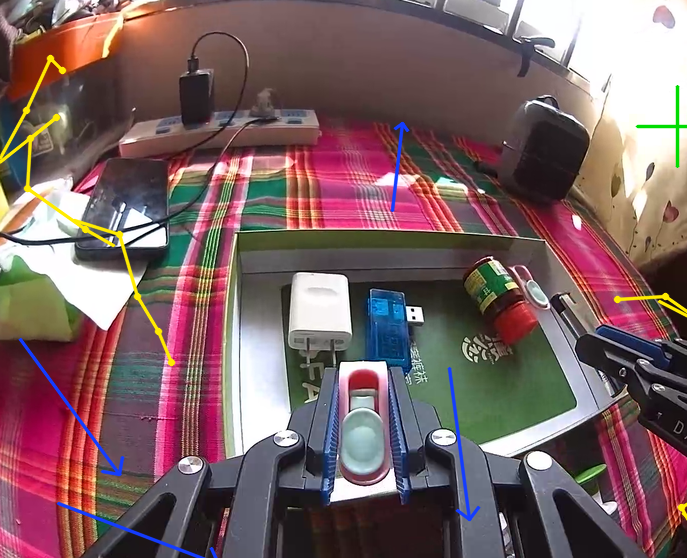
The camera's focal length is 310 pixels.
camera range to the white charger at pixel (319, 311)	16.3cm.
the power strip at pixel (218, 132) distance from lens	31.3cm.
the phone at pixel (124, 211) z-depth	20.1cm.
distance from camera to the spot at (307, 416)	8.5cm.
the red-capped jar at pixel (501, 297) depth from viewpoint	18.0cm.
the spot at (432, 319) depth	19.5cm.
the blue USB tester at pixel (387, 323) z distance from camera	16.9cm.
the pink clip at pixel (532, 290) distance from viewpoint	19.7cm.
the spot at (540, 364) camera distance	18.1cm.
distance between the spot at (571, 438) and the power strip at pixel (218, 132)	43.4cm.
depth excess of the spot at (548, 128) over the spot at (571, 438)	14.8cm.
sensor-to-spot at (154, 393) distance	13.8cm.
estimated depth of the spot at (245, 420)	13.5cm.
